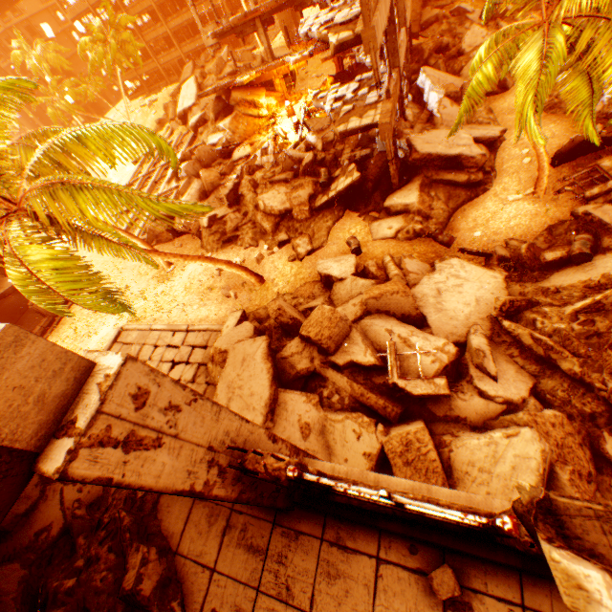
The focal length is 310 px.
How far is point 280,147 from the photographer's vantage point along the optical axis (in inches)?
803

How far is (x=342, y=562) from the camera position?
2895mm

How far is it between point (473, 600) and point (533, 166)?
16.1 meters

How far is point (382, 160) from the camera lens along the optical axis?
1465cm

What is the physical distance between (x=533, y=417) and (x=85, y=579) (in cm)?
810

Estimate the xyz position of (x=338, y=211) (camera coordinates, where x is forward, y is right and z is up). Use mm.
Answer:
(15945, 1719, 4908)

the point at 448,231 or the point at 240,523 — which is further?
the point at 448,231

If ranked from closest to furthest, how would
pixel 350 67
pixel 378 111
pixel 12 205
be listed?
pixel 12 205 → pixel 378 111 → pixel 350 67

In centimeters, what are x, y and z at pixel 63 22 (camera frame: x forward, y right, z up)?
(5559, -4404, 5151)

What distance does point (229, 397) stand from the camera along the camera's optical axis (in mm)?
9789

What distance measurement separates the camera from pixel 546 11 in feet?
23.4

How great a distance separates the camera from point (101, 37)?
3406cm

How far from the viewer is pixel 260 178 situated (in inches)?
712

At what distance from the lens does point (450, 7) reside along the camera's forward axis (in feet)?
77.6

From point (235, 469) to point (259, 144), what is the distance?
2502cm

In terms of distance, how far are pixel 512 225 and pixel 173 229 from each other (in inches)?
739

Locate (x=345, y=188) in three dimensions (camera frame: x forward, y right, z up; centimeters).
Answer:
(1482, 192, 567)

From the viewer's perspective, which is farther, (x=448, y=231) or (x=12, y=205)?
(x=448, y=231)

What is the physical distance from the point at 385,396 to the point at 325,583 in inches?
239

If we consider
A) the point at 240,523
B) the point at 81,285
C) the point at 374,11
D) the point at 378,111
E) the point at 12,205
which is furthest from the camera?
the point at 378,111

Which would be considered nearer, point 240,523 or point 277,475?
point 277,475

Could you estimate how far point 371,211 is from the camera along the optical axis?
15.5 m

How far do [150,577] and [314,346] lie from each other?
680cm
